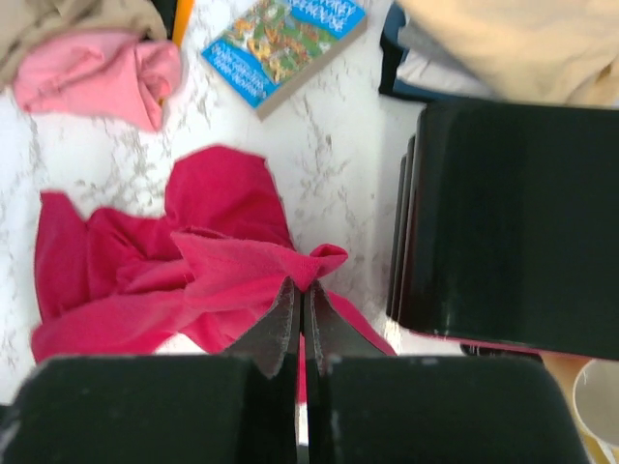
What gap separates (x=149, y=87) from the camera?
516mm

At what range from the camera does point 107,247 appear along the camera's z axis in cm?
50.2

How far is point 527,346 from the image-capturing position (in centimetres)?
27.1

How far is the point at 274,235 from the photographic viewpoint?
47.7cm

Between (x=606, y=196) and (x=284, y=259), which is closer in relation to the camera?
(x=284, y=259)

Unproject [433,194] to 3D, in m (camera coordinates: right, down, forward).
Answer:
(0.102, -0.031, 0.306)

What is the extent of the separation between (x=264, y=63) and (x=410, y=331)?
39.2 centimetres

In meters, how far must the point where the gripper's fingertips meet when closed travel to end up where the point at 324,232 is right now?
0.340

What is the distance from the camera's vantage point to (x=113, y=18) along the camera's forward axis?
487mm

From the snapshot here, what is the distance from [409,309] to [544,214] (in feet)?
0.407

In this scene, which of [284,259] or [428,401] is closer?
[428,401]

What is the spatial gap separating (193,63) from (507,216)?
472mm

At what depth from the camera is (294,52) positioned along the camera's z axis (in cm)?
50.0

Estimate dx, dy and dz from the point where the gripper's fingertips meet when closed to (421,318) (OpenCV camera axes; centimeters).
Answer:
(8.9, 4.5, 14.1)

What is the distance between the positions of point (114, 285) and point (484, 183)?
449 millimetres

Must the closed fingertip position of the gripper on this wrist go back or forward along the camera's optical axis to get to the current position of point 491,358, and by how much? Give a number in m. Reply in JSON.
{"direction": "back", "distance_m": 0.115}

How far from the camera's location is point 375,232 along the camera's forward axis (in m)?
0.480

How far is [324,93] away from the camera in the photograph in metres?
0.516

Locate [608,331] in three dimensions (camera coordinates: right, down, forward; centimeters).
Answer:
(21.4, 7.0, 26.5)

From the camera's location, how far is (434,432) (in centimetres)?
3.0

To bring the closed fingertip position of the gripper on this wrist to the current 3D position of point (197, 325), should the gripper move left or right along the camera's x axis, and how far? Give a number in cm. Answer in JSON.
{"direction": "left", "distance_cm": 12.9}

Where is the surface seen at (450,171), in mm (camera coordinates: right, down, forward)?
(114, -49, 301)

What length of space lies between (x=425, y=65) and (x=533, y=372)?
481 mm

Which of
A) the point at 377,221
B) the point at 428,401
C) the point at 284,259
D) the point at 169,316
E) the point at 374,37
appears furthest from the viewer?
the point at 374,37

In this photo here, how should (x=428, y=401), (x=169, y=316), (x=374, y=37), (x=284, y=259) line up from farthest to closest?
(x=374, y=37), (x=169, y=316), (x=284, y=259), (x=428, y=401)

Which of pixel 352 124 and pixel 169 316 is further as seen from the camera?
pixel 352 124

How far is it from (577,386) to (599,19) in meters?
0.341
